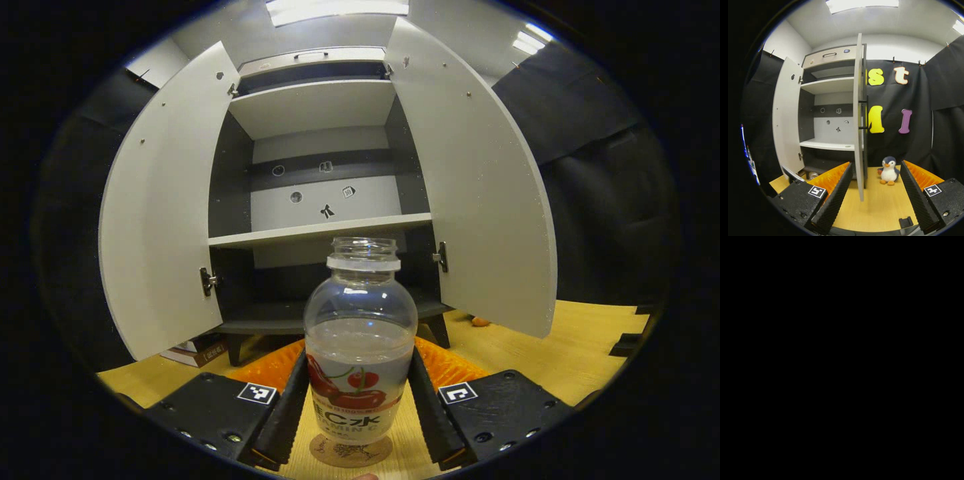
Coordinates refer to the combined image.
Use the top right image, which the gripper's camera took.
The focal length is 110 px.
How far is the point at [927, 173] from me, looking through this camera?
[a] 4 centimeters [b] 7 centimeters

[b] 7 centimeters

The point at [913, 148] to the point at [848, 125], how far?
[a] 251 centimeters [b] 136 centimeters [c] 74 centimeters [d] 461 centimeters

[c] 74 centimeters

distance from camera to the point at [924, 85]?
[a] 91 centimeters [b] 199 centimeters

[a] 91 centimeters

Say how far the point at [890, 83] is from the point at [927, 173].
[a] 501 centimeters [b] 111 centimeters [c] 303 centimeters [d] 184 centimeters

[b] 111 centimeters

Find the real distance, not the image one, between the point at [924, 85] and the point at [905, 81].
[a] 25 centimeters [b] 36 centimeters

[a] 25 centimeters

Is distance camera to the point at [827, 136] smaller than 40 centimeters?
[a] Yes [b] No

[b] No

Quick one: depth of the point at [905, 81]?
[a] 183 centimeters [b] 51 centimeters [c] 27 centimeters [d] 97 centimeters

[d] 97 centimeters

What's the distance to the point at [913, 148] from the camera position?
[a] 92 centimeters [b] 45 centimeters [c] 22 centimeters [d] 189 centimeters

[a] 92 centimeters

